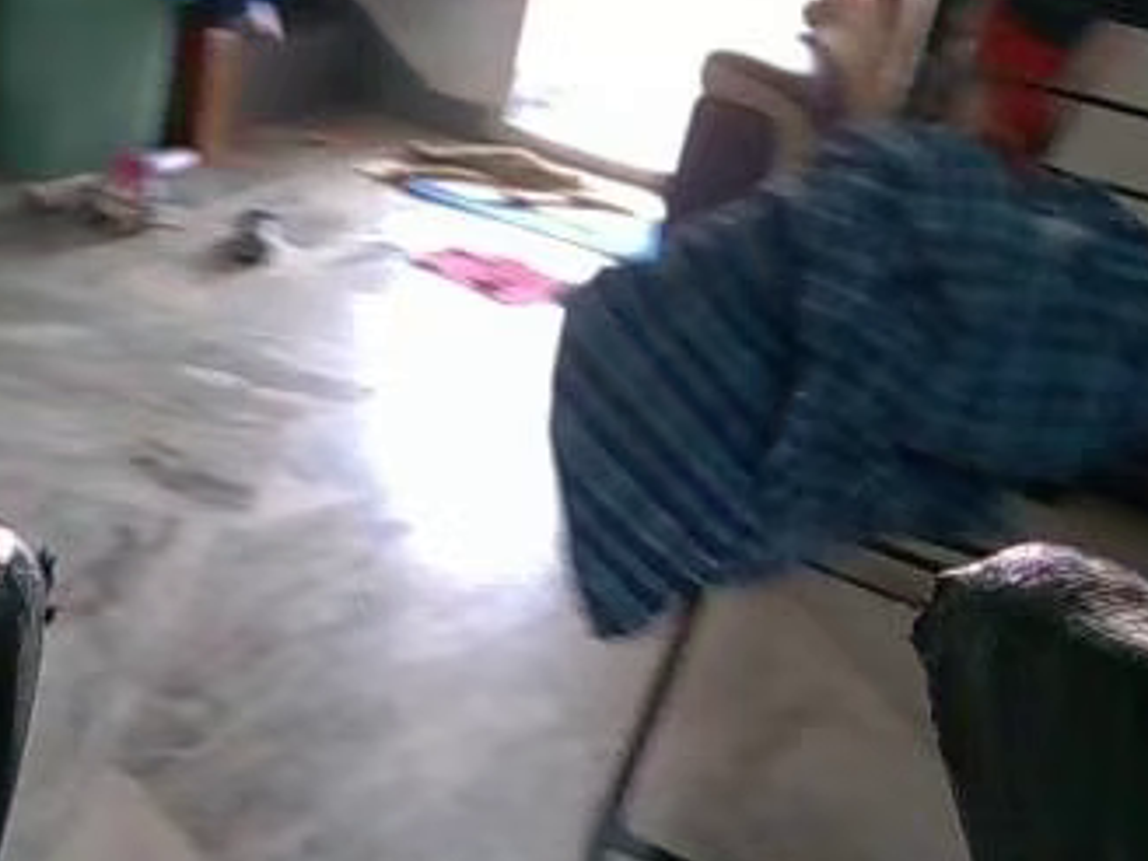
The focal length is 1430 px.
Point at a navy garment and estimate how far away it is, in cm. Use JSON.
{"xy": [925, 330], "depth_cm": 63.4}
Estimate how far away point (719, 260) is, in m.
0.63
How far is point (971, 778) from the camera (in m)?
0.10
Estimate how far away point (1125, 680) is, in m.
0.08
